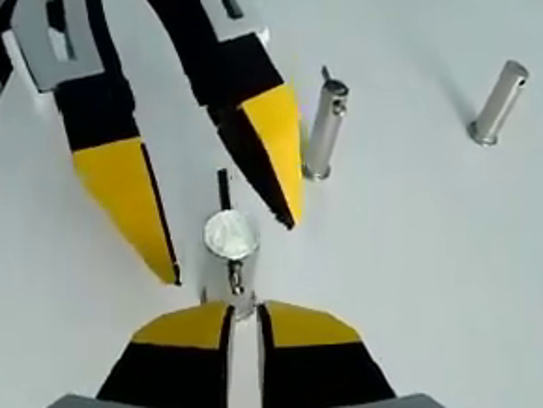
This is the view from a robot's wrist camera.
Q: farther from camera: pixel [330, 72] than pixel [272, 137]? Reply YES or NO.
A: YES
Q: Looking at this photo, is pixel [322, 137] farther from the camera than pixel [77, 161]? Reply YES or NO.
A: YES
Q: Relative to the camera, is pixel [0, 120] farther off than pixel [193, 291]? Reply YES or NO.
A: YES
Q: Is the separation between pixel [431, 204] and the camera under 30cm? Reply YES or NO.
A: YES
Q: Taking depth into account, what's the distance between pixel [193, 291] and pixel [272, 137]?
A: 9.2cm
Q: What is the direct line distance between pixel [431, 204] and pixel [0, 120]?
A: 29.7cm
